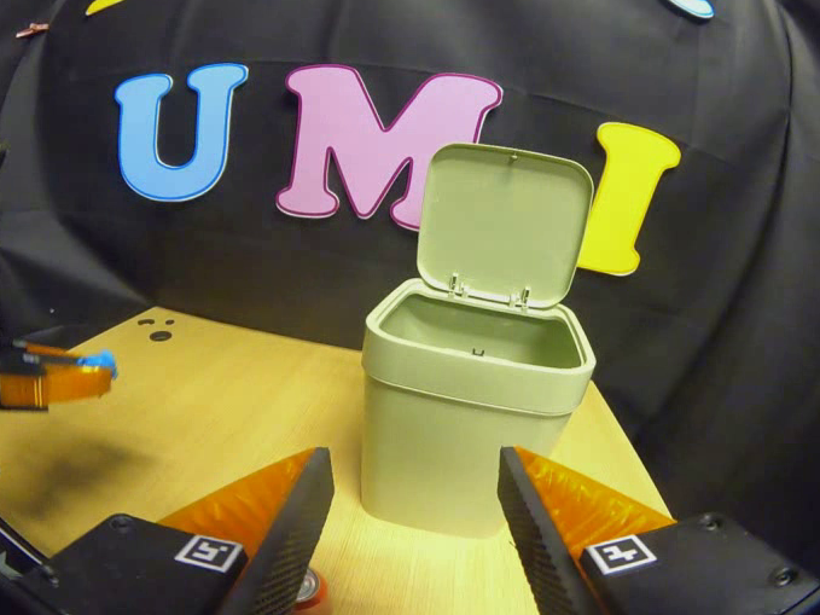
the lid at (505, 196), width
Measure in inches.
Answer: 7.6 in
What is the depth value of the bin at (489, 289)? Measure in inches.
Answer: 18.5 in
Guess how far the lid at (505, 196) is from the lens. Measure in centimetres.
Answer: 42.0 cm
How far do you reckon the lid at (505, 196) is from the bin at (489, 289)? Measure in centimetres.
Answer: 13.0 cm
